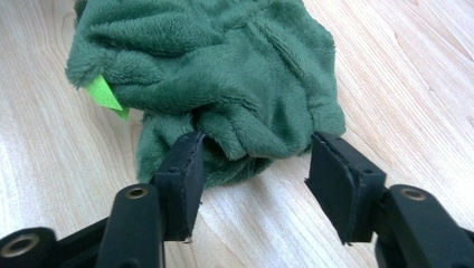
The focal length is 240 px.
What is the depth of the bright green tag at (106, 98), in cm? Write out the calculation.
Real span: about 2.1 cm
Opposite edges: (91, 80), (123, 119)
Span in the image = sqrt((123 - 91)^2 + (119 - 80)^2) = 50 px
Depth = focal length * real span / span in the image = 240 * 2.1 / 50 = 10.1 cm
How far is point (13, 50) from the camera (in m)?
0.153
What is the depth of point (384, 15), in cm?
22.0
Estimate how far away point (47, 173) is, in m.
0.131
